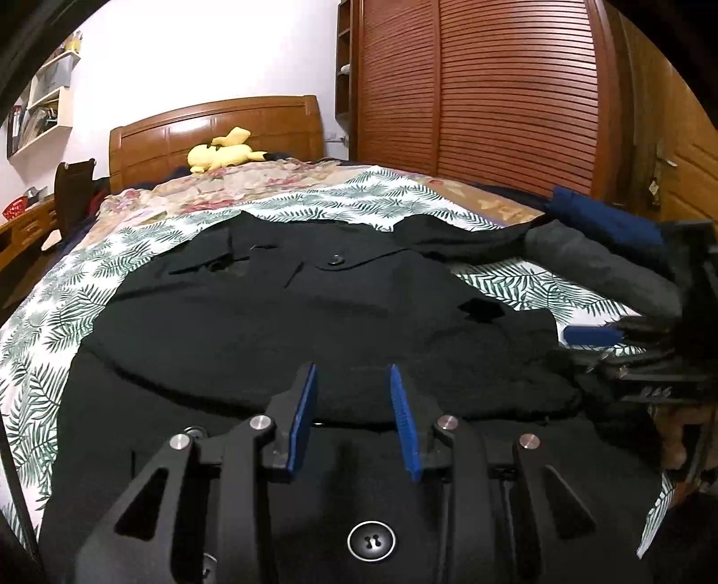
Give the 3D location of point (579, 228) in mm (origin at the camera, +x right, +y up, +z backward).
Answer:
(345, 109, -314)

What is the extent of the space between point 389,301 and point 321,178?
37.30 inches

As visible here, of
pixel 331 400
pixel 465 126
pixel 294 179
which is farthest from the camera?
pixel 294 179

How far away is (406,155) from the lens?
117.3cm

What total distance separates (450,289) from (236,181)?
1246mm

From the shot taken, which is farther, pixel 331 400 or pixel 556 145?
pixel 556 145

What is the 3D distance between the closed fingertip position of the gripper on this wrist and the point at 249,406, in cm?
8.8

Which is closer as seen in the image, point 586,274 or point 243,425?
point 243,425

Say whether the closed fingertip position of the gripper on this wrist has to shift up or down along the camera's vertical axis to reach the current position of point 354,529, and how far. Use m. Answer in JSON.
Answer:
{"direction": "down", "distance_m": 0.078}

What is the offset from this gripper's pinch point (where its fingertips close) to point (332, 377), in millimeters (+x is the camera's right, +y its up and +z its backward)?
(-17, -22, -66)

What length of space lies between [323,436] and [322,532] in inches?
2.45

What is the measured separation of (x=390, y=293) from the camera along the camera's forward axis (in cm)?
30.1

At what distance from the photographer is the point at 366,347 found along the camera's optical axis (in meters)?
0.22

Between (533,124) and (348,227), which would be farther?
(533,124)

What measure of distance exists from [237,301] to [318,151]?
176.3 cm

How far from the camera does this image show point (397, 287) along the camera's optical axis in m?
0.31

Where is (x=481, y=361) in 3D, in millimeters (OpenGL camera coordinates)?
(92, -46, -185)

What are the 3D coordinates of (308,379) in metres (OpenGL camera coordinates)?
(-0.019, -0.031, -0.103)

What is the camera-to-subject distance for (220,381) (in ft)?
0.60

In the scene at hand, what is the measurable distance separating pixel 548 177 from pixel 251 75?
6.066 feet

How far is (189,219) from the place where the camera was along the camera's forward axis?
25.53 inches

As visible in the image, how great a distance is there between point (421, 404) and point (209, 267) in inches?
14.45

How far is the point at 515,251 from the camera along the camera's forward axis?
0.40 meters

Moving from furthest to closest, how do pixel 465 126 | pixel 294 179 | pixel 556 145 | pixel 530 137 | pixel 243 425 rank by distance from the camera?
pixel 294 179, pixel 465 126, pixel 530 137, pixel 556 145, pixel 243 425

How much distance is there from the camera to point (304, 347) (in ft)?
0.75

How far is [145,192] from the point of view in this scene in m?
1.04

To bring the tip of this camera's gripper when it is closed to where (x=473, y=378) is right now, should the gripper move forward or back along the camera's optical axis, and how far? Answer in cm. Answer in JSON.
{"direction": "forward", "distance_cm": 4.3}
